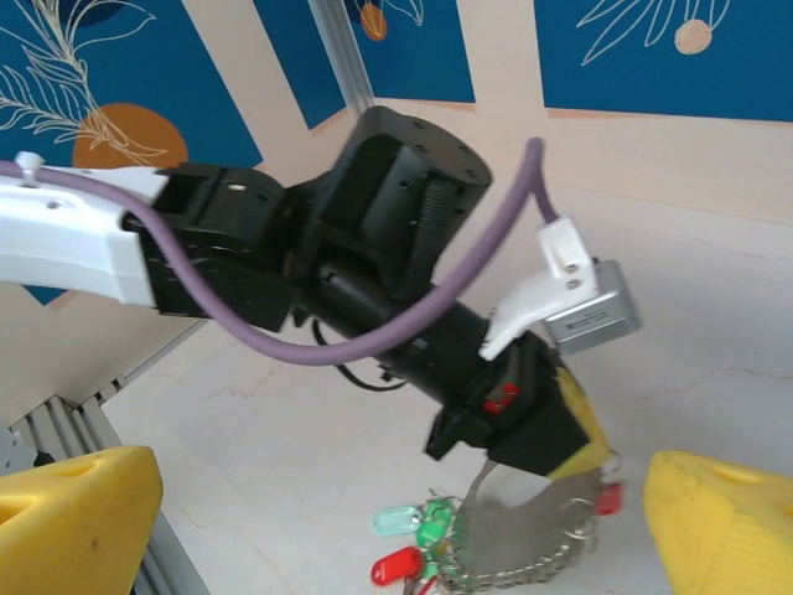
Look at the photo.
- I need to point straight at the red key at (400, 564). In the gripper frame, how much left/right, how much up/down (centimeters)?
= 0.2 to the right, 31.1 down
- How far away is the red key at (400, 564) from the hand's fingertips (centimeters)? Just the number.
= 36.6
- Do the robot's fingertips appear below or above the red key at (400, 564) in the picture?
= above
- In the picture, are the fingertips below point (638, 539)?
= no
